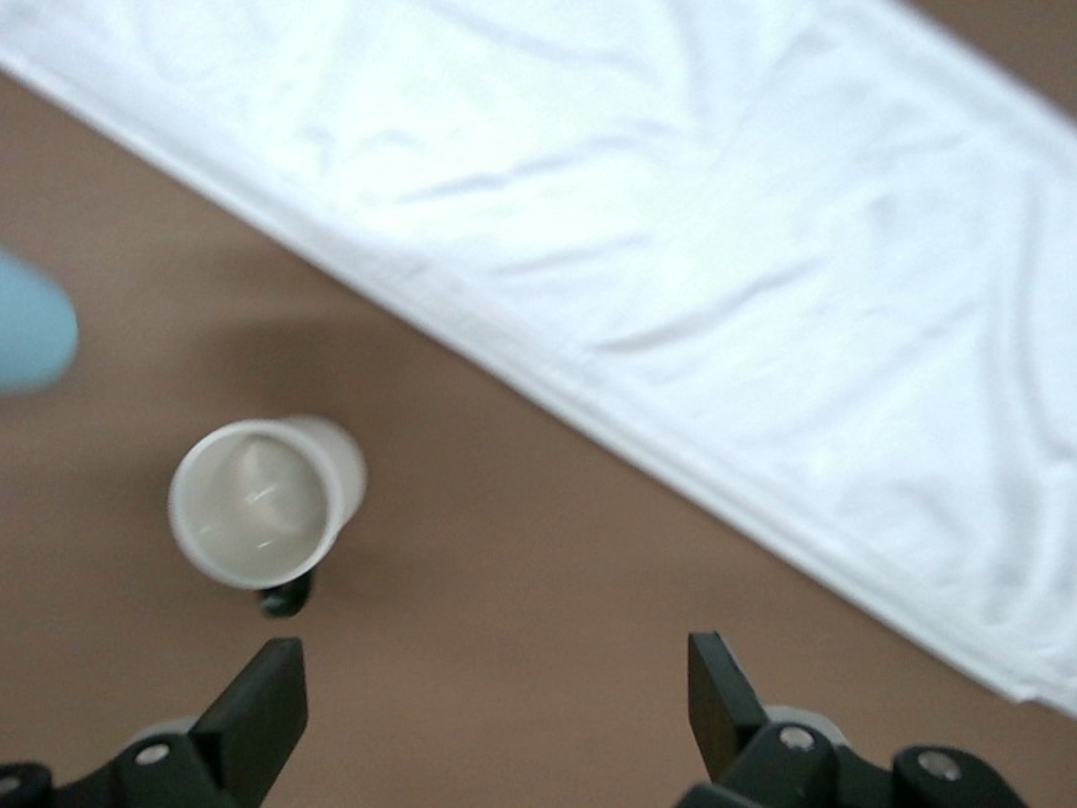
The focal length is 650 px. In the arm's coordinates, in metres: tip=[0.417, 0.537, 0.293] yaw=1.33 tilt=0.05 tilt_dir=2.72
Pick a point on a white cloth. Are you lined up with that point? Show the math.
White cloth: pixel (761, 236)
Spot straight below the gripper: (519, 464)
Offset right in the image ≈ 0.167 m
Offset up in the image ≈ 0.154 m
Image right, in the arm's axes = (cos(yaw), sin(yaw)) = (cos(1.33), sin(1.33)) = (0.238, 0.971)
Image up, in the arm's axes = (-sin(yaw), cos(yaw)) = (-0.971, 0.238)
Move = offset right × image right + offset up × image up = 0.167 × (0.238, 0.971) + 0.154 × (-0.971, 0.238) = (-0.110, 0.199) m
Target = tip + move = (0.417, 0.537) + (-0.110, 0.199) = (0.307, 0.736) m
Distance to move = √((-0.110)² + 0.199²) = 0.227 m
Lined up (within 0.02 m)? 0.227 ≥ 0.02, so no
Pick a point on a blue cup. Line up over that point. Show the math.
Blue cup: pixel (39, 327)
Spot straight below the gripper: (519, 464)
Offset right in the image ≈ -0.287 m
Offset up in the image ≈ 0.096 m
Image right, in the arm's axes = (cos(yaw), sin(yaw)) = (cos(1.33), sin(1.33)) = (0.238, 0.971)
Image up, in the arm's axes = (-sin(yaw), cos(yaw)) = (-0.971, 0.238)
Move = offset right × image right + offset up × image up = -0.287 × (0.238, 0.971) + 0.096 × (-0.971, 0.238) = (-0.162, -0.256) m
Target = tip + move = (0.417, 0.537) + (-0.162, -0.256) = (0.255, 0.281) m
Distance to move = √((-0.162)² + (-0.256)²) = 0.303 m
Lined up before the move (within 0.02 m)? 0.303 ≥ 0.02, so no
